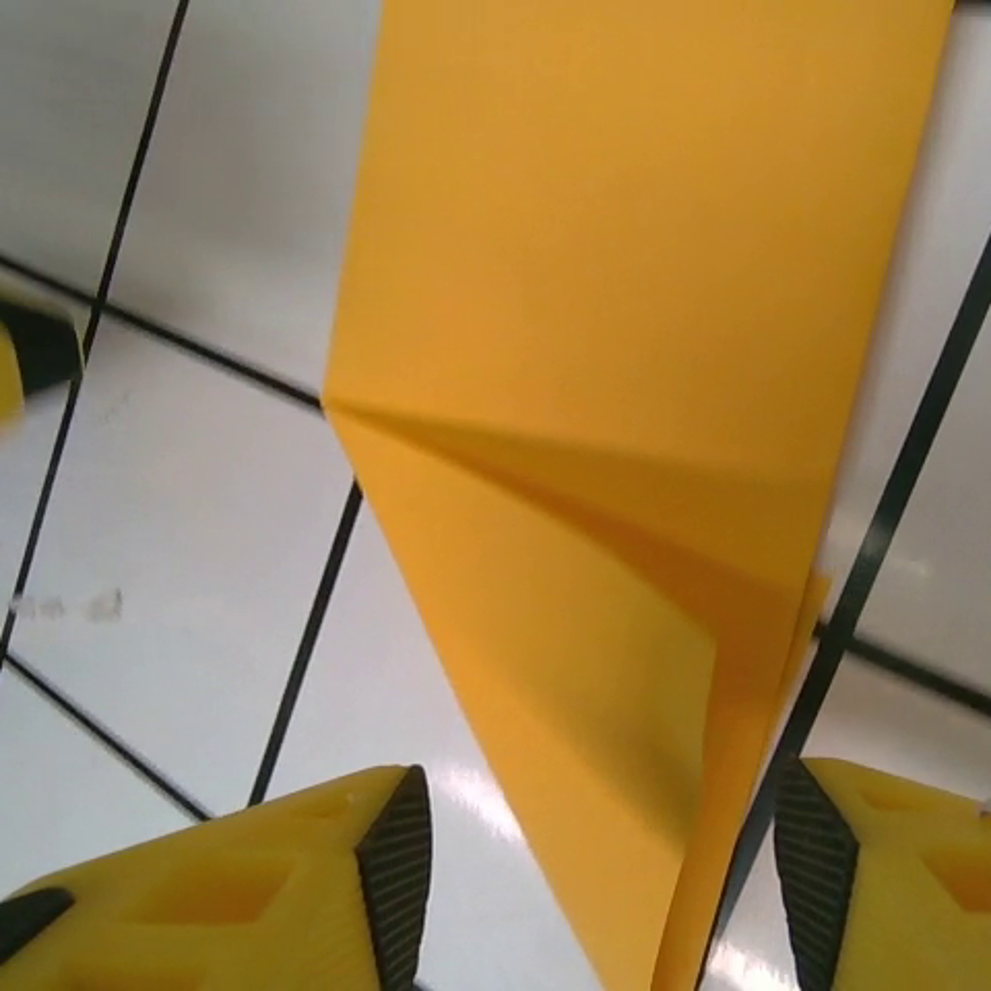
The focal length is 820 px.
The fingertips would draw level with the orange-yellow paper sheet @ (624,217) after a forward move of 9 cm.
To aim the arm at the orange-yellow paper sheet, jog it 0 cm to the right and 5 cm up.
